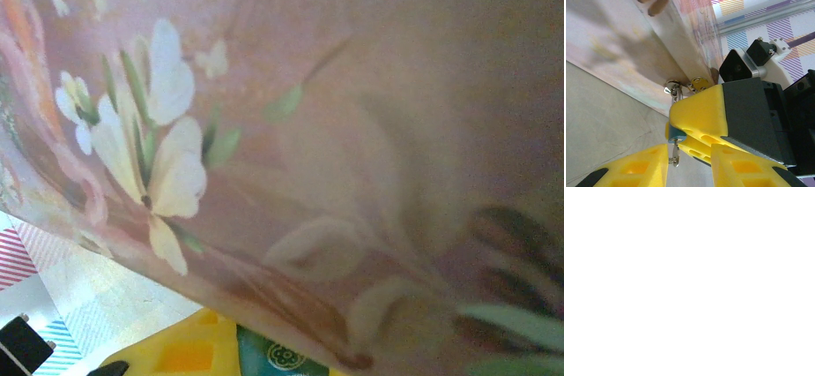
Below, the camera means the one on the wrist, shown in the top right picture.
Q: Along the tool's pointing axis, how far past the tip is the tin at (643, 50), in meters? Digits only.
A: 0.028
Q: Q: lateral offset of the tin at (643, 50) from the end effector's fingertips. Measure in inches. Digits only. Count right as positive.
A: -1.1
